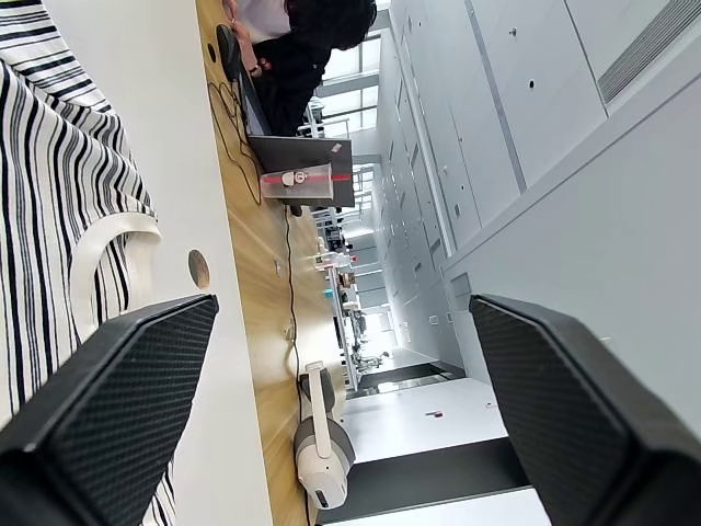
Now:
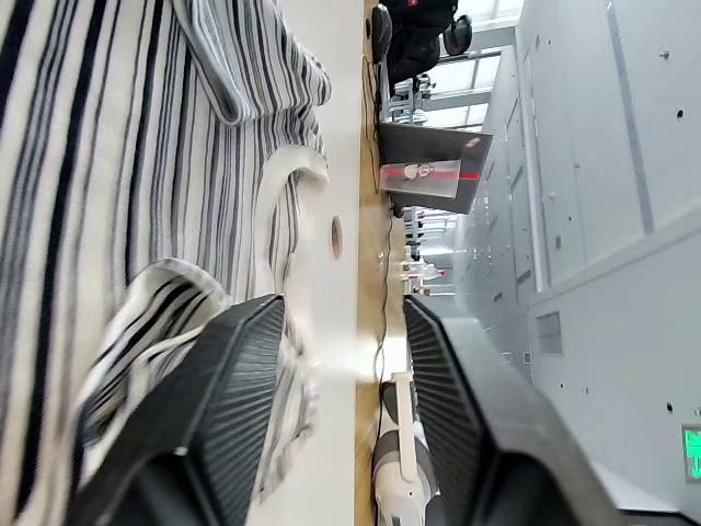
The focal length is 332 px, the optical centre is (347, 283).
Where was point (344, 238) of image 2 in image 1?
[210, 266]
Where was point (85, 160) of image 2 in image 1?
out of view
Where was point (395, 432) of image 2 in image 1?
[311, 418]
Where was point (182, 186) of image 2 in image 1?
out of view
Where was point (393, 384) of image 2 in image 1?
[308, 375]
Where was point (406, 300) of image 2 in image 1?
on the gripper
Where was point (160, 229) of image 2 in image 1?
out of view
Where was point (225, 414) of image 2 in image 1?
on the gripper
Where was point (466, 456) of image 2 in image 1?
on the gripper
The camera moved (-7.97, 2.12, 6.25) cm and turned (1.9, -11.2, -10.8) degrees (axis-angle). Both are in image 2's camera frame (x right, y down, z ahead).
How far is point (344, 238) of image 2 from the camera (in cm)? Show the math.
In image 1: (210, 266)
Lens distortion: small
Corrected for the turn = (210, 266) rotated by (-1.9, 11.2, 10.8) degrees = (285, 260)
Disparity in x = 285 - 344 = -59 px
Pixels from centre = 285 - 347 = -62 px
Depth = (focal length * move right - pixels from centre * move ahead) / disparity = (332 * (-7.97) - (-62) * 6.25) / (-59) = (-2646.04 - (-387.5)) / (-59) = -2258.54 / (-59) = 38.3 cm
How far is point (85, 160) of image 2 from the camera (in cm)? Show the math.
In image 1: out of view, so can't triangulate
Estimated depth ~ 9.0 cm
